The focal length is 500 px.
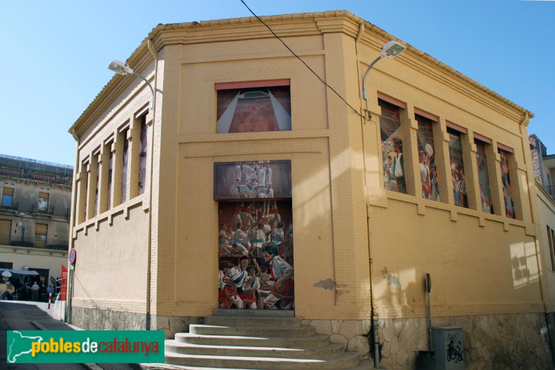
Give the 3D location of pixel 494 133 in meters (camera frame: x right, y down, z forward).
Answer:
(7.10, -1.68, 16.27)

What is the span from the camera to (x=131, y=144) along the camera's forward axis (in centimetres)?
1361

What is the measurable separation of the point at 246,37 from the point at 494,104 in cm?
910

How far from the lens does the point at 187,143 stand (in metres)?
11.4

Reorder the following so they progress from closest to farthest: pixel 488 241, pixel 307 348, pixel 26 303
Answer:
pixel 307 348, pixel 488 241, pixel 26 303

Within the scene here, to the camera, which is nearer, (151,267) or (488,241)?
(151,267)

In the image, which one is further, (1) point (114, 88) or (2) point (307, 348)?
(1) point (114, 88)

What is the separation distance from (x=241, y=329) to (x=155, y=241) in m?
2.99

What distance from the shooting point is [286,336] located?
31.9 feet

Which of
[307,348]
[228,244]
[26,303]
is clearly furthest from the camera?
[26,303]

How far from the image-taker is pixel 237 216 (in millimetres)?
11281

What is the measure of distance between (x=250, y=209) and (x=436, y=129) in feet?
20.3

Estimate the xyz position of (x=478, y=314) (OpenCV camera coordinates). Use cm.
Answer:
(536, 344, 1328)

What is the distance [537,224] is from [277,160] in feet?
35.9

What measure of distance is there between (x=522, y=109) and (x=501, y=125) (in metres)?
1.59

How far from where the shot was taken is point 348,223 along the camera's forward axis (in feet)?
34.9

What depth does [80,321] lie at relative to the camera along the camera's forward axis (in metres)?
15.6

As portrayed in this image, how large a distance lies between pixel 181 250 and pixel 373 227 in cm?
428

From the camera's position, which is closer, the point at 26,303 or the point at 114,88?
the point at 114,88

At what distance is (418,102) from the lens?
13.4 m

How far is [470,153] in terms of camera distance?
48.8 ft

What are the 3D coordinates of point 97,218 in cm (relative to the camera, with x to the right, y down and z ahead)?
(-553, 102, 1530)

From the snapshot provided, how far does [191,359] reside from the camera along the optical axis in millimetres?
9055
